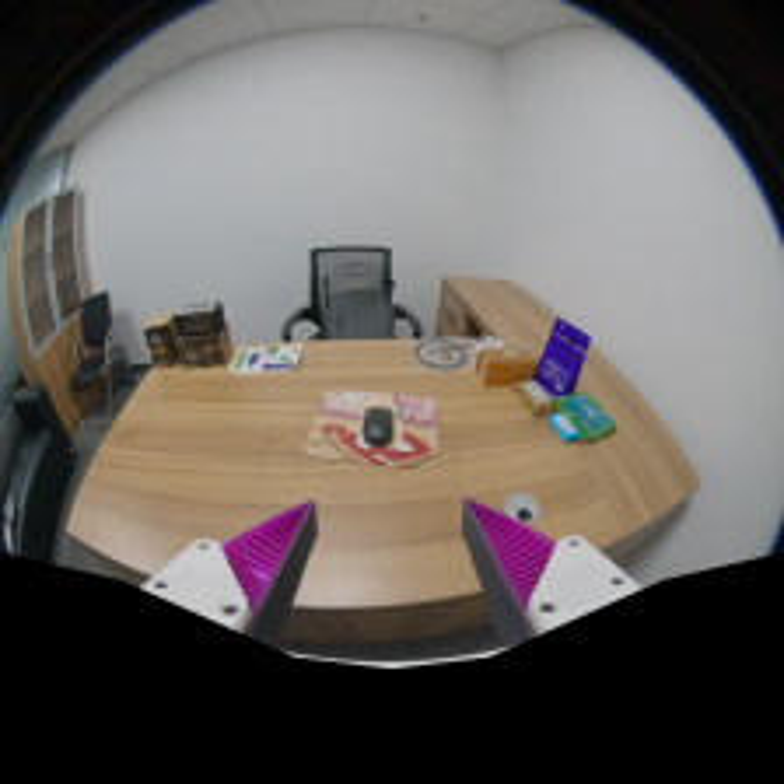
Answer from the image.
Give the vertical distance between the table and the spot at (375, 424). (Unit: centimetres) ~2.5 centimetres
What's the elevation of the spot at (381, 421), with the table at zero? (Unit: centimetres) ~2.6 centimetres
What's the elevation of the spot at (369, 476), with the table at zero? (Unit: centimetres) ~0.0 centimetres
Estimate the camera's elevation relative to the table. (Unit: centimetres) ~44.2 centimetres
